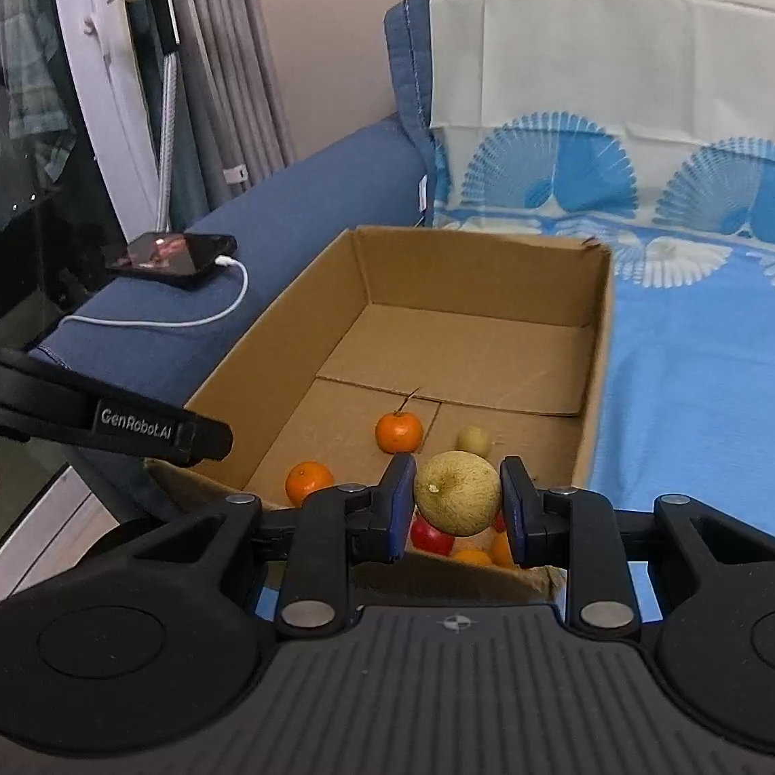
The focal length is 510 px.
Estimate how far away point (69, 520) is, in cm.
90.3
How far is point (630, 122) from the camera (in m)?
0.64
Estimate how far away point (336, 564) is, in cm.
7.0
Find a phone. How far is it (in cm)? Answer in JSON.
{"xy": [175, 258], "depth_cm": 44.7}
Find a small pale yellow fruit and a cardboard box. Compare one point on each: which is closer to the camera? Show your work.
Small pale yellow fruit: pixel (457, 488), depth: about 12.7 cm
Cardboard box: pixel (495, 326), depth: about 54.7 cm
Comparison: 12.7 < 54.7
Answer: small pale yellow fruit
